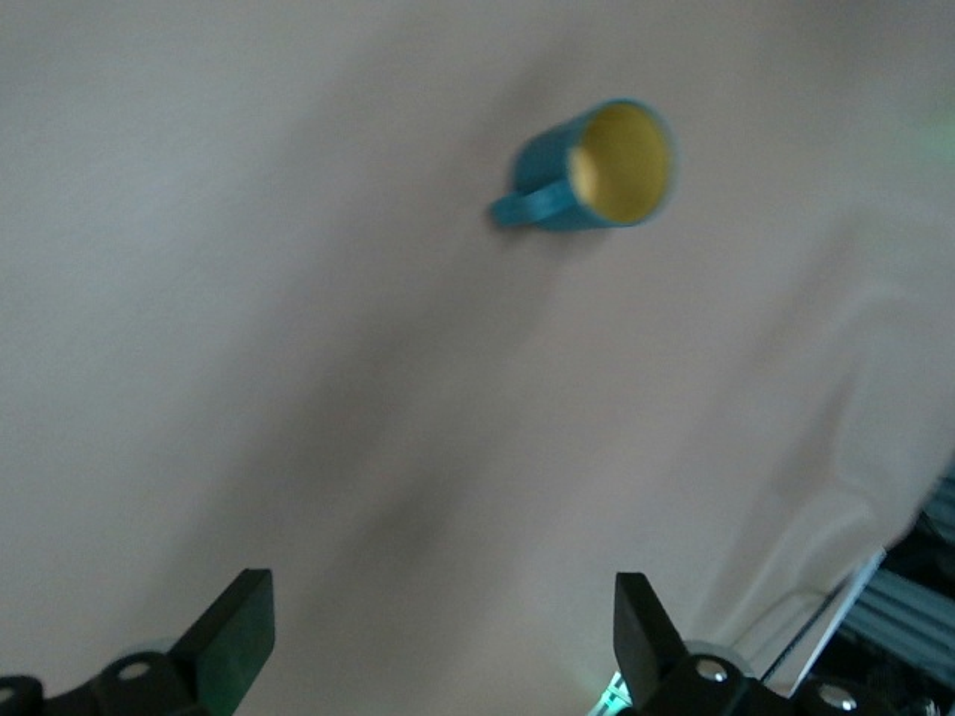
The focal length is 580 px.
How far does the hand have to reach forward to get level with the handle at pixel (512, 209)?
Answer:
The along-axis distance from the fingertips to the handle at pixel (512, 209) works out to 26.0 centimetres.
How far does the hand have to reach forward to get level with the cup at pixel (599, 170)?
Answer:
The along-axis distance from the fingertips to the cup at pixel (599, 170) works out to 29.0 centimetres.
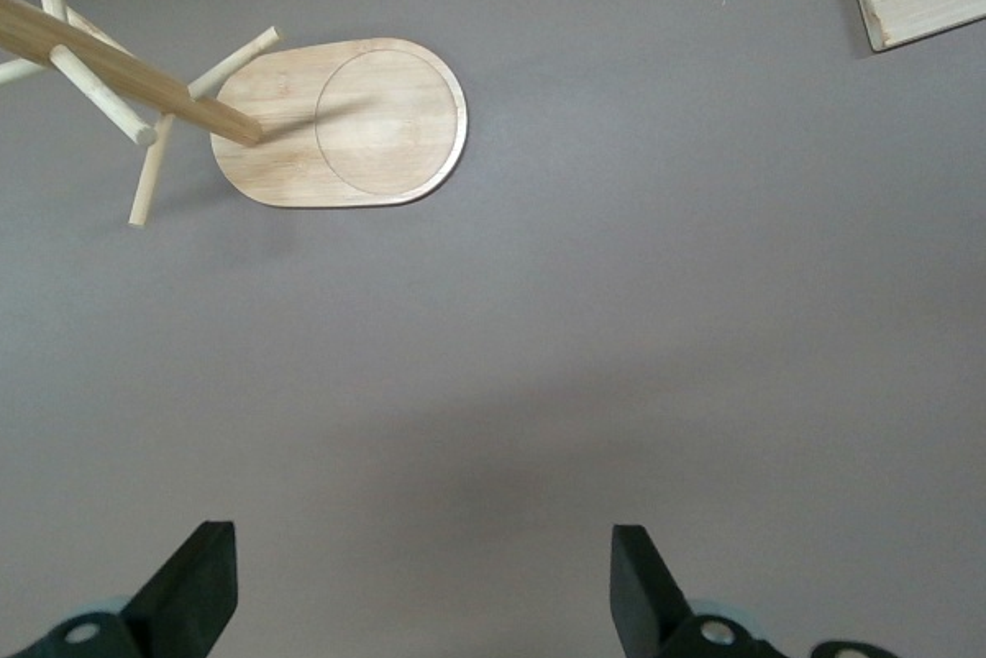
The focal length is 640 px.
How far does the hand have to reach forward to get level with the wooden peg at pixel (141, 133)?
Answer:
The along-axis distance from the fingertips to the wooden peg at pixel (141, 133) works out to 11.8 centimetres.
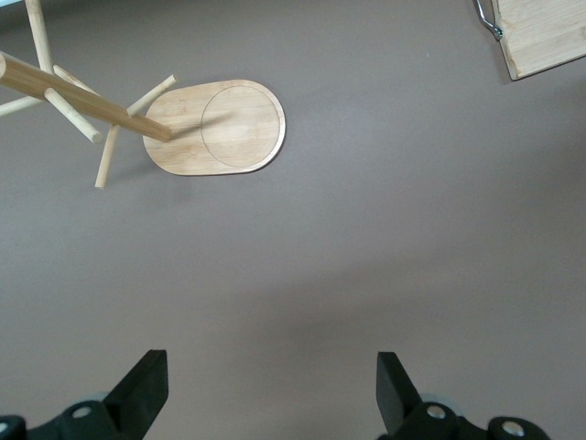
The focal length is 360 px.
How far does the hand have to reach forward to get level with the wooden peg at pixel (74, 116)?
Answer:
The along-axis distance from the fingertips to the wooden peg at pixel (74, 116) works out to 12.8 centimetres.
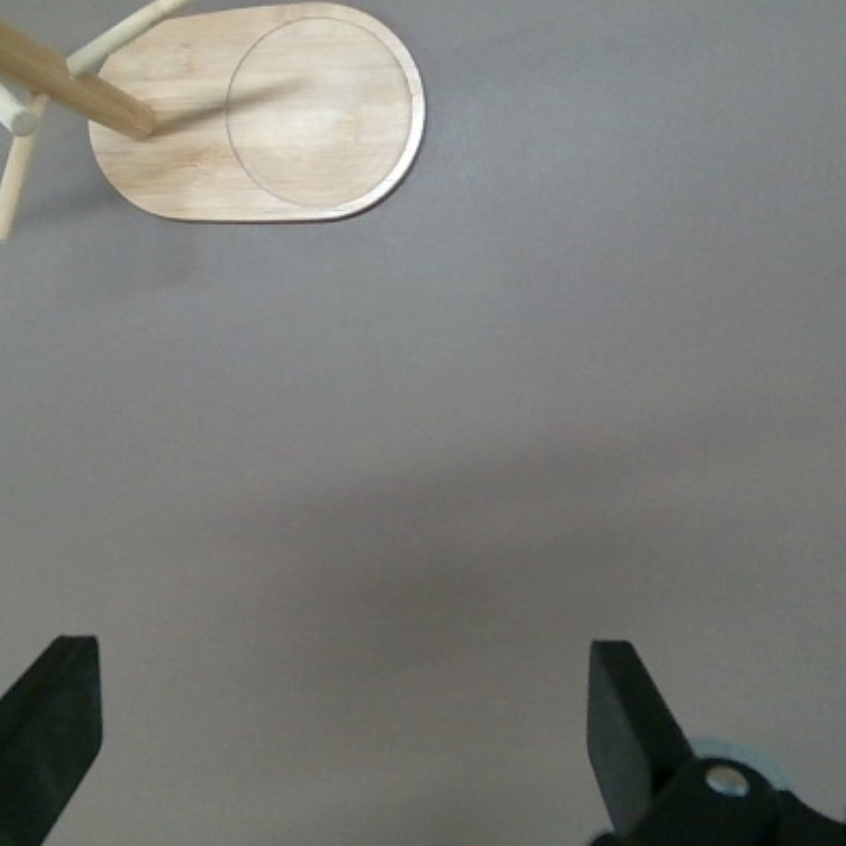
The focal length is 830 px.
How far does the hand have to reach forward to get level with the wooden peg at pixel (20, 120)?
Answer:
The along-axis distance from the fingertips to the wooden peg at pixel (20, 120) works out to 11.9 centimetres.
